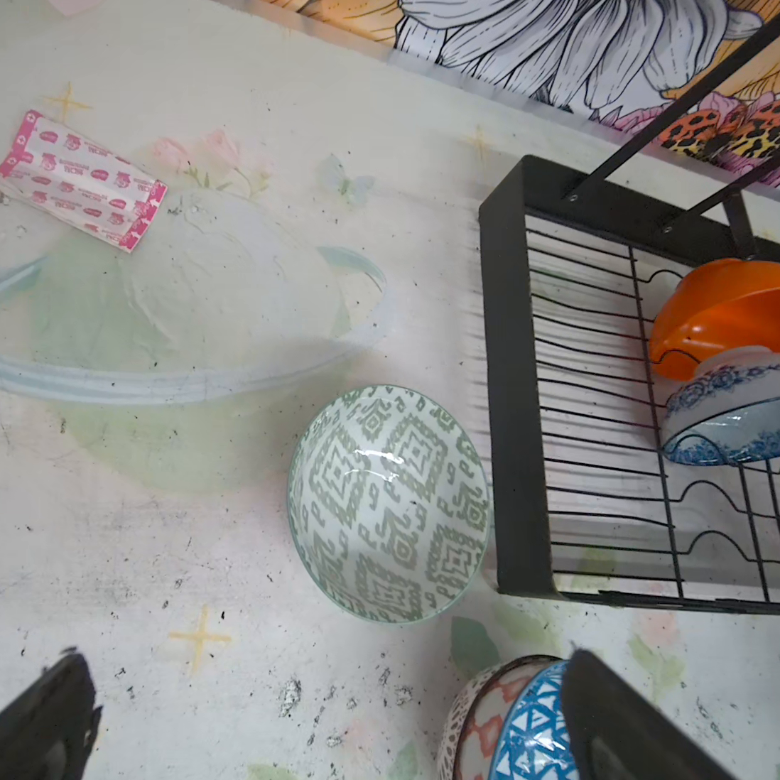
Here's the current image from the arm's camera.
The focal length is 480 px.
Which side of the blue floral bowl at (x=752, y=388) do I nudge, left or right, so it ends up farther from the middle of the image?
left

Which side, right or left, should the arm veer to deliberately nudge the blue floral bowl at (x=752, y=388)?
right

Poking the pink-and-white packet at (x=60, y=172) so it moves toward the image's vertical centre line: right or left side?
left

